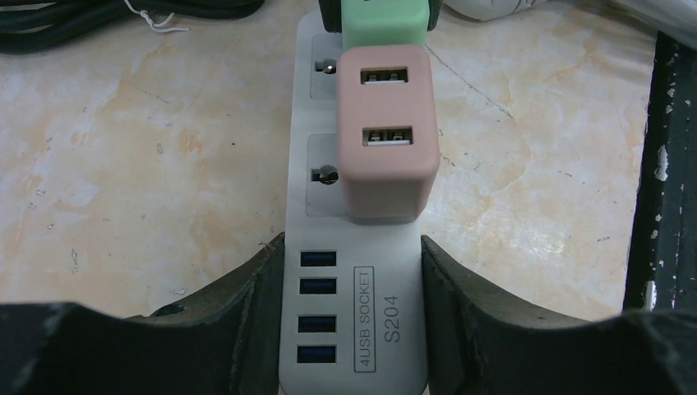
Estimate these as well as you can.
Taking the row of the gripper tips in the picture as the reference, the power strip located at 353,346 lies below it.
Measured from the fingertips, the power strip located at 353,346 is 2in away.
